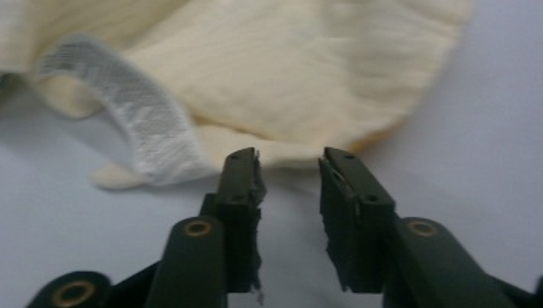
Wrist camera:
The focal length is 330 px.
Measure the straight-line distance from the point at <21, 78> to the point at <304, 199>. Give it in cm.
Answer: about 17.6 centimeters
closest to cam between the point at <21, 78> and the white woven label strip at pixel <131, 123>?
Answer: the white woven label strip at pixel <131, 123>
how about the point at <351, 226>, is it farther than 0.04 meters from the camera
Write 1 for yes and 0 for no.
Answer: 1
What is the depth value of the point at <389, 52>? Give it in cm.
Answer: about 13.7 centimeters
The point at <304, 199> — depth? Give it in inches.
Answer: about 4.9 inches
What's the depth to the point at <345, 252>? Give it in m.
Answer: about 0.077 meters
